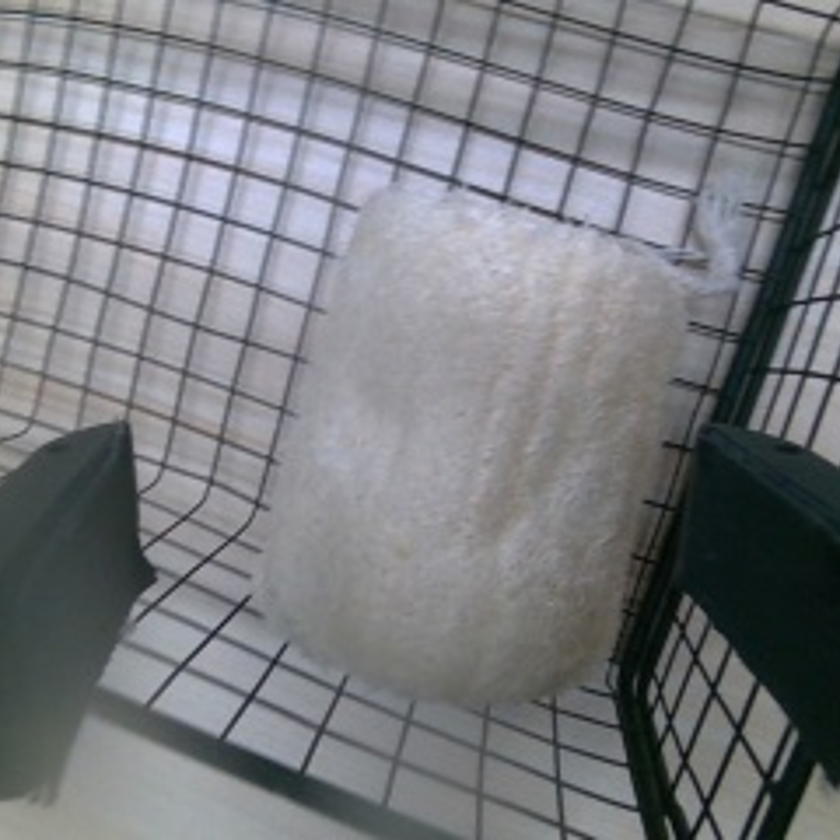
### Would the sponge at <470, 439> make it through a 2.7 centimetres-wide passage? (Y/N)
N

